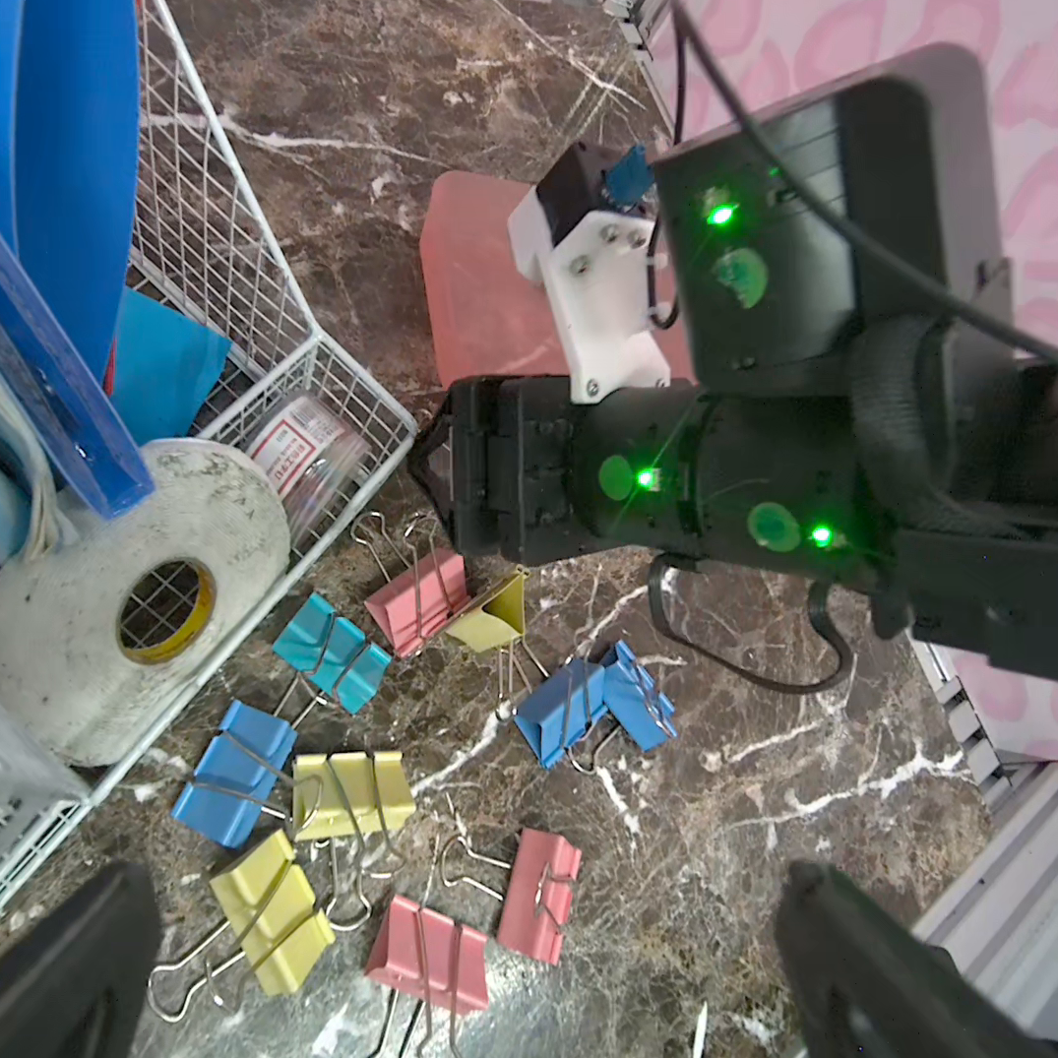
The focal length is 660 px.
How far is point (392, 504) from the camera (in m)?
0.365
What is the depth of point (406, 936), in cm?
29.5
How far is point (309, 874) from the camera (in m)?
0.295
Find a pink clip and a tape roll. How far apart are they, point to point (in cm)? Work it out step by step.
Pink clip: at (433, 969), depth ≈ 29.2 cm
Tape roll: at (111, 616), depth ≈ 22.8 cm
Gap across the image ≈ 18.8 cm
Depth gap = 29.2 - 22.8 = 6.4 cm
Distance = √(gap across the image² + depth gap²) = √(18.8² + 6.4²) = 19.9 cm
